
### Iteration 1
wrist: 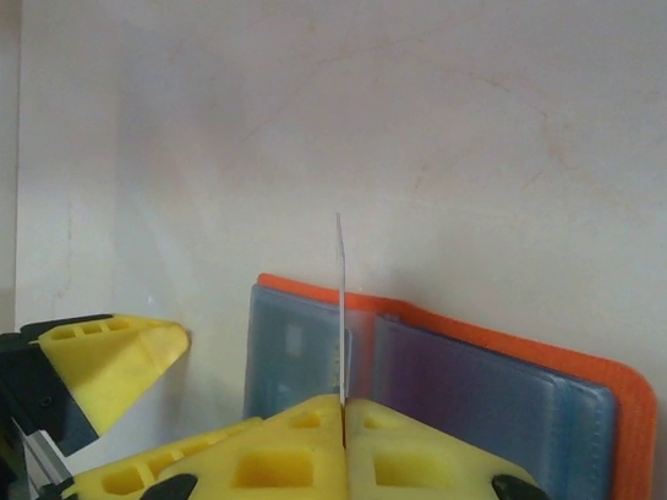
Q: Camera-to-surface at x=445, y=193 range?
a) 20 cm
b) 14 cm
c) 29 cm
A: b
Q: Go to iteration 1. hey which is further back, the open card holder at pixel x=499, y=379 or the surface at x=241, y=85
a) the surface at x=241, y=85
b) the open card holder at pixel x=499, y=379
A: a
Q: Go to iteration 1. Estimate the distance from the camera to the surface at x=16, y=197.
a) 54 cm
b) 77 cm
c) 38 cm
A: a

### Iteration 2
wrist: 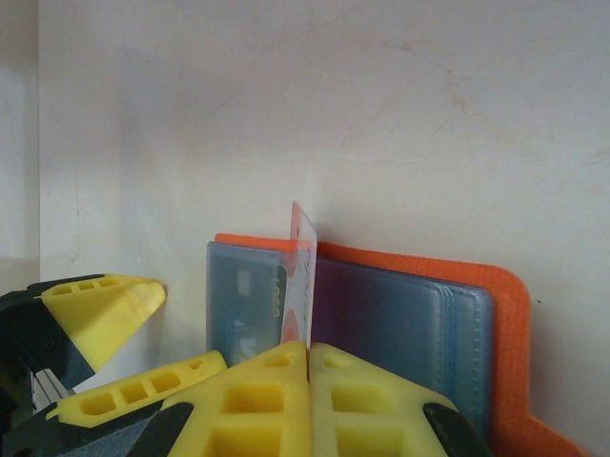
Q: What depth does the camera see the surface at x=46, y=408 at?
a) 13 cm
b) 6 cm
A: a
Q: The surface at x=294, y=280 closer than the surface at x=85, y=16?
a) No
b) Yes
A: b
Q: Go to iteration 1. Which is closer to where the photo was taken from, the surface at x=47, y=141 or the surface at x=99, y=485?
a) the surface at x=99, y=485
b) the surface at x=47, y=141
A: a

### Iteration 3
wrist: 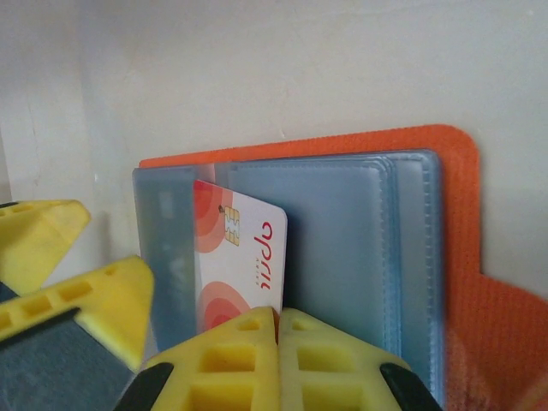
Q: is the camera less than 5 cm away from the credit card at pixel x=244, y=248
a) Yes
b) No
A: b

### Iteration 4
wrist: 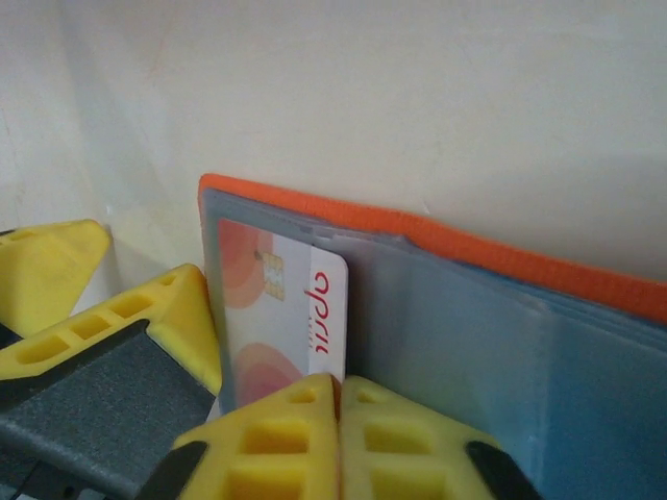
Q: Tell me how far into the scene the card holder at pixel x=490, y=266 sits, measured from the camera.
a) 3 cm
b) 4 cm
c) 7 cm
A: c
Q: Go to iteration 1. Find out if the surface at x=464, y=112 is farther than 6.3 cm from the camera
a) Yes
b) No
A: a
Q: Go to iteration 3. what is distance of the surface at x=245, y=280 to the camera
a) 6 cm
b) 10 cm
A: b
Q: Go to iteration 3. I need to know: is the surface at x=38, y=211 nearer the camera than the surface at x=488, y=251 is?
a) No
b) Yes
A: a
